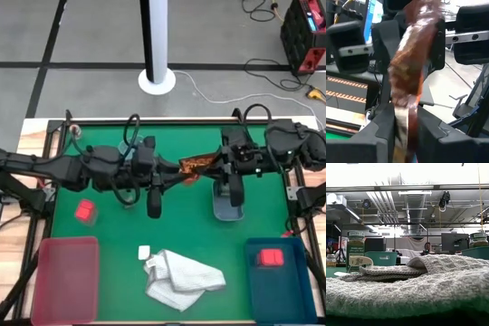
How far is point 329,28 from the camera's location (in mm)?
150

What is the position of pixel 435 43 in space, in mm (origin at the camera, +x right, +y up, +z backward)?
(27, 37, -150)

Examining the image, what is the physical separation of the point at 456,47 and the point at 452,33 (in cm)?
2.0

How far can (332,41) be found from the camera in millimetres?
158

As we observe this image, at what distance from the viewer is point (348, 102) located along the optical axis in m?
2.298

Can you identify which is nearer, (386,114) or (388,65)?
(386,114)

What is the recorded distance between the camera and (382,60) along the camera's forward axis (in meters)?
0.156

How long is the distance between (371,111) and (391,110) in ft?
2.234

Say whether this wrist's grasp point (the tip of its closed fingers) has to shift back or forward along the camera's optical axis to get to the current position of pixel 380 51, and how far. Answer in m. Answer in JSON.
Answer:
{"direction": "forward", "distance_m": 0.041}

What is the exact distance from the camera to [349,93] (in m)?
2.565

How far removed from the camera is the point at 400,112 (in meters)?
0.082

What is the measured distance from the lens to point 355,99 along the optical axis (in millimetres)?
2434

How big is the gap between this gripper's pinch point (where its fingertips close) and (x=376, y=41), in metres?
0.078

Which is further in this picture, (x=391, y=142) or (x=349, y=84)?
(x=349, y=84)

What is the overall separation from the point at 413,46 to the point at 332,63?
1.019m

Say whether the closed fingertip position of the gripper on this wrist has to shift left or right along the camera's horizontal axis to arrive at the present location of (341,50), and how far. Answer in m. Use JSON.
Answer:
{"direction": "left", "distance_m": 0.074}

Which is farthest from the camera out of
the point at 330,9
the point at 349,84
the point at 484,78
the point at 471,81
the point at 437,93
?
the point at 471,81

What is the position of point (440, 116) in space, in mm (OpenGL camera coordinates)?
(570, -608, -2652)

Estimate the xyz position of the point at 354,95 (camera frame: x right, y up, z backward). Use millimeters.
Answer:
(-958, -250, -2557)

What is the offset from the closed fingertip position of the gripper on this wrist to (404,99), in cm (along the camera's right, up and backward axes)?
(0.2, 1.0, 2.6)

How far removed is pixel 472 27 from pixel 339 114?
2.350 ft

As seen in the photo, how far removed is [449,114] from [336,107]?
1950mm

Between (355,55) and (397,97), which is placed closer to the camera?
(397,97)

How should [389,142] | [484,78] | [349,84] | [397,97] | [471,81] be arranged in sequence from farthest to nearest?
1. [471,81]
2. [349,84]
3. [484,78]
4. [397,97]
5. [389,142]

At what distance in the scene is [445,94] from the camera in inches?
143.41

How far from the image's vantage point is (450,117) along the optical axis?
2.683 metres

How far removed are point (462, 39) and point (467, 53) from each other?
0.023 metres
